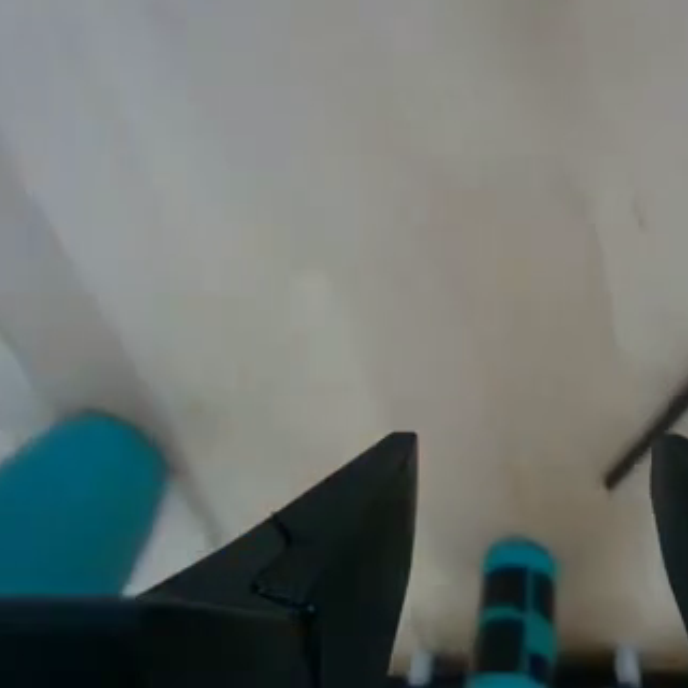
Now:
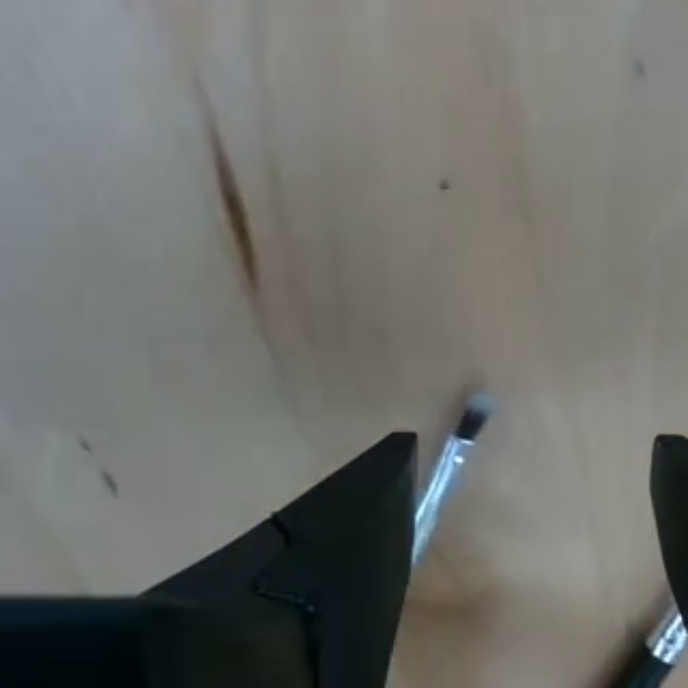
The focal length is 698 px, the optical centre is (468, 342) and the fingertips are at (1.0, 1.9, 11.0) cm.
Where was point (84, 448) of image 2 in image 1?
[631, 201]
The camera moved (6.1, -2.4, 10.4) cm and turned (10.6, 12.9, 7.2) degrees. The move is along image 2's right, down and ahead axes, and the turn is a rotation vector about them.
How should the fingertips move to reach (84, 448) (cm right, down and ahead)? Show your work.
In image 1: (631, 201)
Lens distortion: small
With the camera's turn undone = (631, 201) rotated by (-10.6, -12.9, -7.2) degrees = (459, 325)
Shift in x = 459 - 84 = 375 px
Pixels from centre = 459 - 468 = -9 px
Depth = (focal length * move right - pixels from centre * move ahead) / shift = (698 * 6.1 - (-9) * 10.4) / 375 = (4257.8 - (-93.6)) / 375 = 4351.4 / 375 = 11.6 cm
Right of the camera = (x - centre x) * depth / focal length = (84 - 468) * 11.6 / 698 = -6.4 cm
Down from the camera = (y - centre y) * depth / focal length = (448 - 342) * 11.6 / 698 = 1.8 cm
From the fingertips = (right, down, depth) - fingertips = (-6.4, 1.8, 11.6) - (1.0, 1.9, 11.0) = (-7.4, -0.1, 0.6) cm
Between the fingers? no
